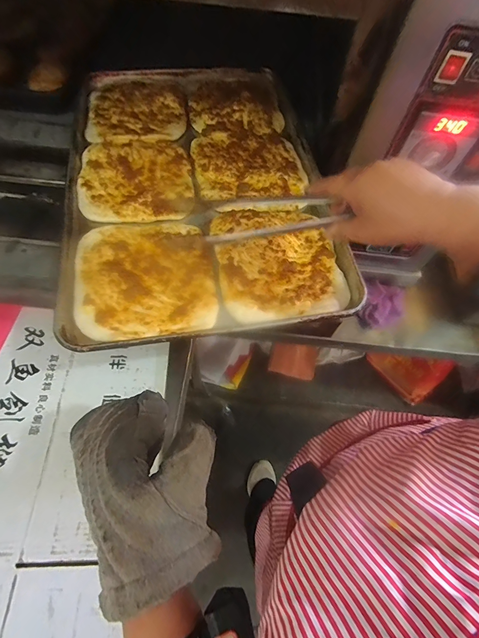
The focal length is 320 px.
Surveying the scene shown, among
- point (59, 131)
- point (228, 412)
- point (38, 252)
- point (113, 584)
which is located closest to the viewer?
point (113, 584)

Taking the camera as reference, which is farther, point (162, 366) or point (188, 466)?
point (162, 366)

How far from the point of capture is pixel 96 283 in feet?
1.387

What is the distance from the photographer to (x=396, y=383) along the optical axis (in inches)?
46.32

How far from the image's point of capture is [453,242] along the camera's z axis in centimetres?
27.4

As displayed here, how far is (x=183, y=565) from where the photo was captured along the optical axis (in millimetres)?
242

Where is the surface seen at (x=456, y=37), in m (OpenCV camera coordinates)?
(0.236, -0.307, 0.348)

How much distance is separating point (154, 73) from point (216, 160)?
0.297m

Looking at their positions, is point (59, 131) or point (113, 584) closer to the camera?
point (113, 584)

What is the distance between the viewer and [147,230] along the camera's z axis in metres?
0.482

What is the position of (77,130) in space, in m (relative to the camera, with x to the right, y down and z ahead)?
(-0.285, -0.331, 0.563)

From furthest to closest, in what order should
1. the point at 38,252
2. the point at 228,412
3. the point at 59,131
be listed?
the point at 228,412, the point at 59,131, the point at 38,252

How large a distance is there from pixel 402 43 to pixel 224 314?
15.14 inches

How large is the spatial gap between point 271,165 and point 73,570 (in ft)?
2.186

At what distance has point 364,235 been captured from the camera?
30.8cm

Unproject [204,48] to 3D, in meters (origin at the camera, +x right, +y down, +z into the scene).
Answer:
(-0.083, -0.637, 0.753)

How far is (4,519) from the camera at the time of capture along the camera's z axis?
0.424 meters

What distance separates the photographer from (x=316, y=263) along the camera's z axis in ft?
1.557

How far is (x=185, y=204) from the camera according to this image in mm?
509

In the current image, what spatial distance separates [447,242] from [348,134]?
0.340 meters

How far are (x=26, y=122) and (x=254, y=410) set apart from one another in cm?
108.6

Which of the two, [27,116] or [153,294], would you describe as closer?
[153,294]

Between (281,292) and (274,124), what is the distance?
38.1cm
